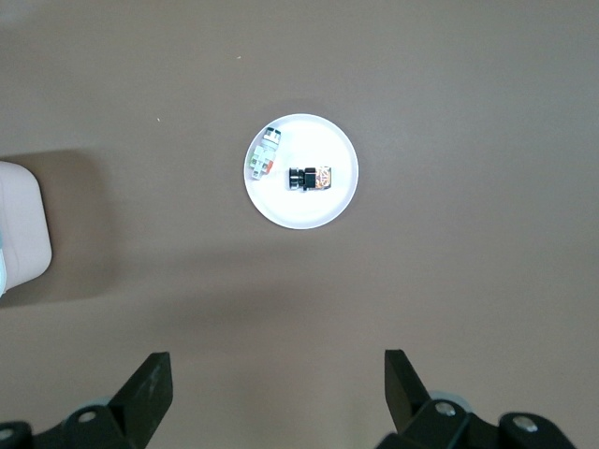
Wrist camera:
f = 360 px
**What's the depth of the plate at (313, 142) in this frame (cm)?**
Approximately 59.3 cm.

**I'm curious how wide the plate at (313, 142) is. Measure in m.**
Around 0.185 m, I'd say.

